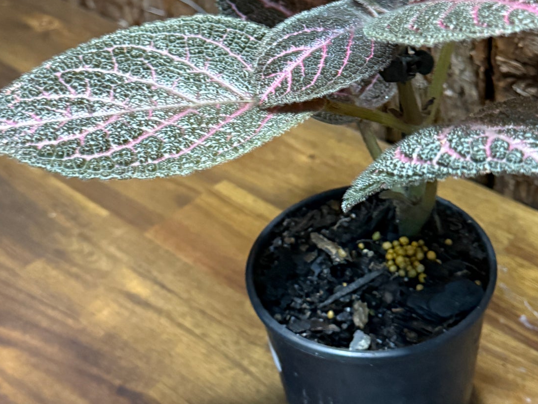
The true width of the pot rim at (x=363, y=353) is 9.4 cm.
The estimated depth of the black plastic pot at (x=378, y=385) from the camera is 42.7 cm.
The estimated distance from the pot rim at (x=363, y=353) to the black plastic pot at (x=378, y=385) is 2.2 cm.
